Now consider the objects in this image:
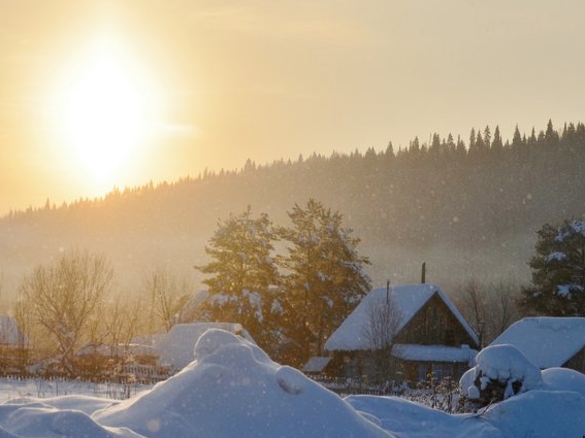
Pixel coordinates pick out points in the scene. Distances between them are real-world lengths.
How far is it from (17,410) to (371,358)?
35.9 metres

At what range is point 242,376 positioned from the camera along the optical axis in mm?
12432

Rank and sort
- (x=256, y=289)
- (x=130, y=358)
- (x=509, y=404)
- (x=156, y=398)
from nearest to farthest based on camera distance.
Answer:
(x=156, y=398)
(x=509, y=404)
(x=130, y=358)
(x=256, y=289)

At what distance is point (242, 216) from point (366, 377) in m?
14.0

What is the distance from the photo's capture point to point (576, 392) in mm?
21521

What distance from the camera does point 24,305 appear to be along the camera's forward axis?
169ft

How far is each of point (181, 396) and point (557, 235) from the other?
42.6 metres

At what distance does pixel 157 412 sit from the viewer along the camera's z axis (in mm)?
11353

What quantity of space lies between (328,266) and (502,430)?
32.9m

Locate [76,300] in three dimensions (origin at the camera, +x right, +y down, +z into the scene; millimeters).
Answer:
(-11123, 4205, 44555)

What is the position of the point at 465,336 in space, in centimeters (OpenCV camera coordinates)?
(967, 662, 4928)

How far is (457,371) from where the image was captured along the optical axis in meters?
46.8

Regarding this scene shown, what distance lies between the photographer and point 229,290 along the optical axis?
167ft

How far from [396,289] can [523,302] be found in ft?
29.9

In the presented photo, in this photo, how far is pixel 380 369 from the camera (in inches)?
1641

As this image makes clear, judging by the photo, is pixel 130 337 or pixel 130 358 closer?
pixel 130 358

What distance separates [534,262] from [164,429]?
4375 cm

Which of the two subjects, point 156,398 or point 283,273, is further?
point 283,273

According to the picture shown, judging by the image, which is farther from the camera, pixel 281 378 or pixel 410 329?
pixel 410 329

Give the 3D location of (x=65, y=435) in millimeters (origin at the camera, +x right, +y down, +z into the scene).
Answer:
(-2461, 2349, 9254)

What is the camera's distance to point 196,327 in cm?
4629

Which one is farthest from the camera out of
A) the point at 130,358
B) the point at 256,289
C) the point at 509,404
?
the point at 256,289

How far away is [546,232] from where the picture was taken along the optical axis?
2027 inches
